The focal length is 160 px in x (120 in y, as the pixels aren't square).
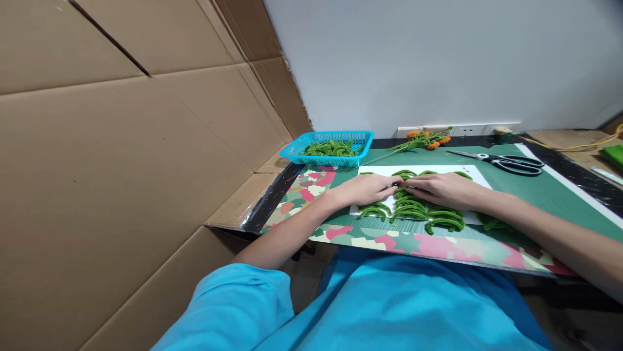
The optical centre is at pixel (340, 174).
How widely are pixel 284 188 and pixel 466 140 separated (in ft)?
2.067

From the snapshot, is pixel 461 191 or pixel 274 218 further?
pixel 274 218

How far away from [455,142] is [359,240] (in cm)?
53.0

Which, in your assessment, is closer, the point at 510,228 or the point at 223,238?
the point at 510,228

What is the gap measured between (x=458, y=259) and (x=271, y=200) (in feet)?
1.353

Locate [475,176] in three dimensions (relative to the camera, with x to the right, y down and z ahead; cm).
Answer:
(32.6, 0.7, 37.6)

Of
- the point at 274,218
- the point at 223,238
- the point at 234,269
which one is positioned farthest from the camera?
the point at 223,238

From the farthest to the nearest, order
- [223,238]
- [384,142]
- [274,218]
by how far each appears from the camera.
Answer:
[384,142] > [223,238] > [274,218]

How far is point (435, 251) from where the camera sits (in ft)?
0.836

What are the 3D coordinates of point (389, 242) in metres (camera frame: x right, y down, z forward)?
(0.088, 0.161, 0.278)

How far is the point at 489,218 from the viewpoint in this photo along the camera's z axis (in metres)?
0.276

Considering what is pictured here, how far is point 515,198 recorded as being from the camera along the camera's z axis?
0.802 feet

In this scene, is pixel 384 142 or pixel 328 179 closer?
pixel 328 179

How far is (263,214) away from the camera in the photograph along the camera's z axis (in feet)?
1.240

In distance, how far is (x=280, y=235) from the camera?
0.267 m

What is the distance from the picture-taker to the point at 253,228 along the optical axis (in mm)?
348

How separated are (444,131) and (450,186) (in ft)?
1.127

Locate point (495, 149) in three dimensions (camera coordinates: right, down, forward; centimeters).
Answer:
(44.2, -9.5, 44.3)

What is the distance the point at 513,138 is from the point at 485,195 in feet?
1.312

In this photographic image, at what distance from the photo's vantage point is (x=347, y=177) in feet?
1.463

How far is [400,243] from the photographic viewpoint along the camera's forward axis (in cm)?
27.3

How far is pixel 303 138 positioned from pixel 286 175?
0.224 metres

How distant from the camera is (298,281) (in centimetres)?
87.8
